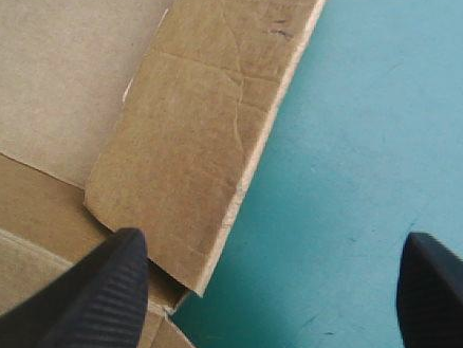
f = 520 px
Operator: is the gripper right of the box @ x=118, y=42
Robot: Yes.
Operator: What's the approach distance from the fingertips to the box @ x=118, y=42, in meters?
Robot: Approx. 0.209 meters.
